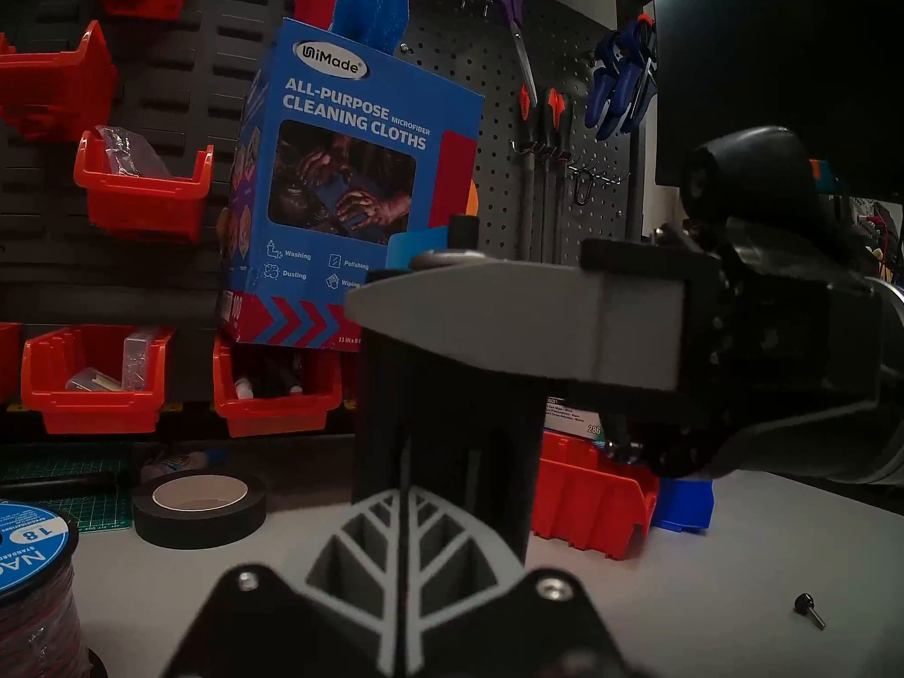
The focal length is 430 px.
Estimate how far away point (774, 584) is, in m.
0.298
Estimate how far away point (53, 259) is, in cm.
41.7
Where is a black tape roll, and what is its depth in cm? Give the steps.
Location: (194, 507)
Edges: (133, 514), (266, 503)
Size in the image = √((266 − 133)² + (514 − 503)²) = 133 px
Physical size ≈ 10.5 cm
Depth = focal length × physical size / size in the image = 430 × 10.5 / 133 = 33.9 cm
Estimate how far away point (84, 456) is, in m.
0.470
